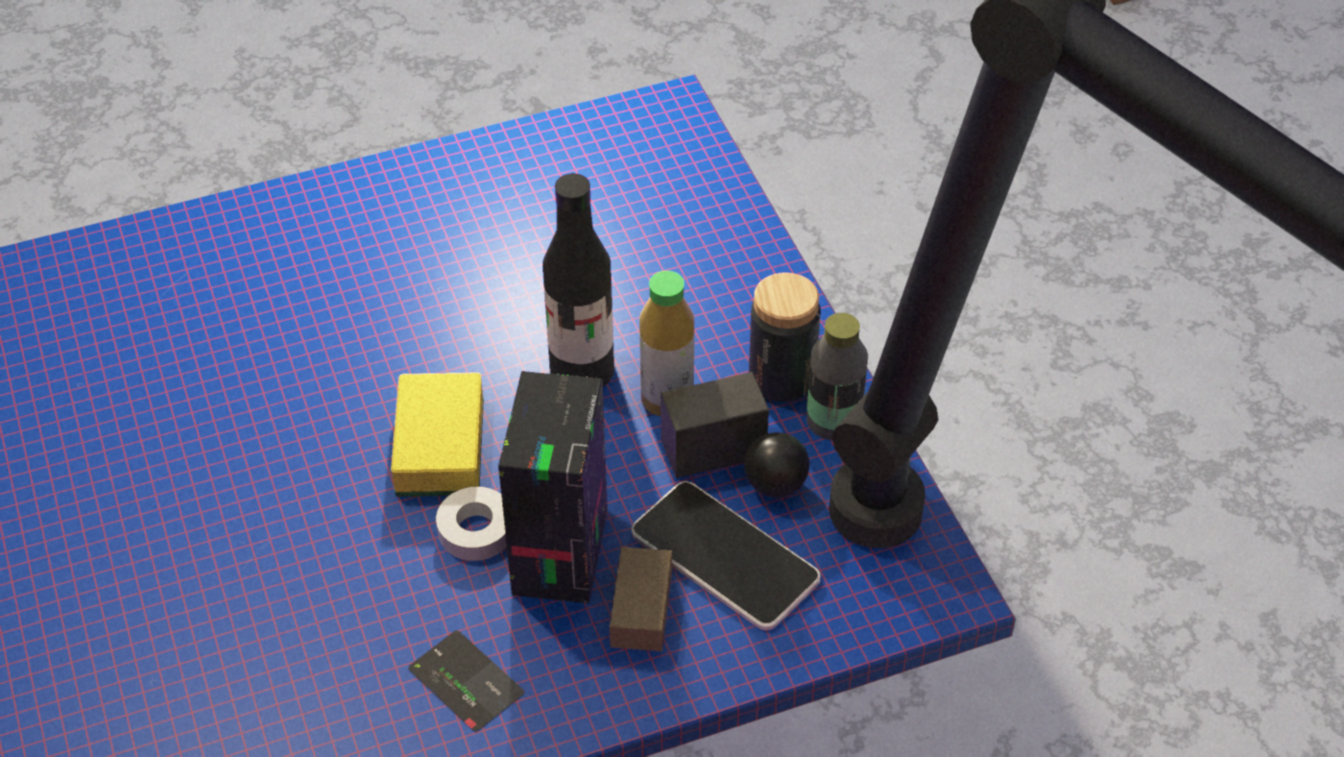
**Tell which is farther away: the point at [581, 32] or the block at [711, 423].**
The point at [581, 32].

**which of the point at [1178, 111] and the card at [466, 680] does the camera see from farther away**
The card at [466, 680].

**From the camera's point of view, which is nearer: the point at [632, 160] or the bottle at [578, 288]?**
The bottle at [578, 288].

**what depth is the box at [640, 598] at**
~169 centimeters.

